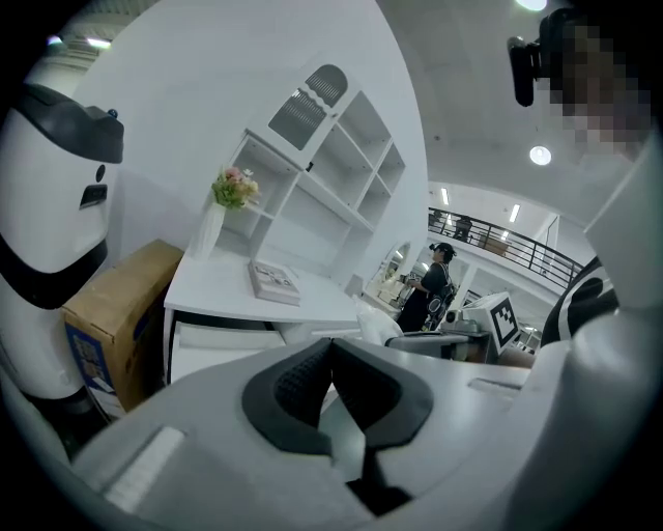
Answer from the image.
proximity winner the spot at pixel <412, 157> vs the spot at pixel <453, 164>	The spot at pixel <412, 157>.
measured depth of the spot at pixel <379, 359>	0.07 m.
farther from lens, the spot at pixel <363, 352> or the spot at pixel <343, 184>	The spot at pixel <343, 184>.
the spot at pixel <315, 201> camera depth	1.06 m.
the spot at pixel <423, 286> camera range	1.58 m.
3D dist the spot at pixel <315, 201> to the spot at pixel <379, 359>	1.11 m.
